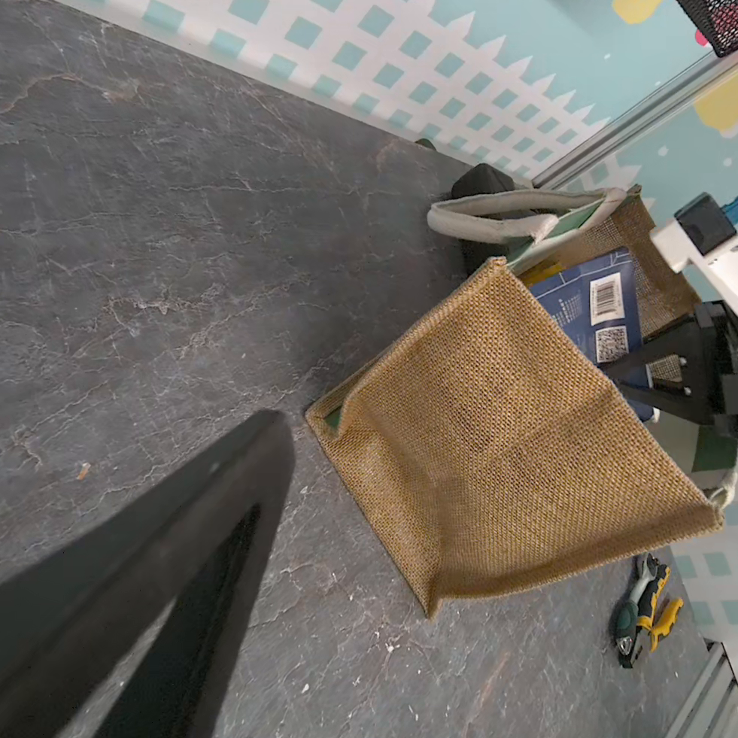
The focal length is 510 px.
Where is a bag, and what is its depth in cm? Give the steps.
Location: (512, 482)
Edges: (395, 344), (580, 571)
Size in the image = √((580 - 395)² + (571 - 344)²) = 293 px
True size ≈ 16.3 cm
Depth = focal length × true size / size in the image = 510 × 16.3 / 293 = 28.4 cm
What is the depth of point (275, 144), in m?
0.494
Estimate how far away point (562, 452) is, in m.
0.278
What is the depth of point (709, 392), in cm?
31.7
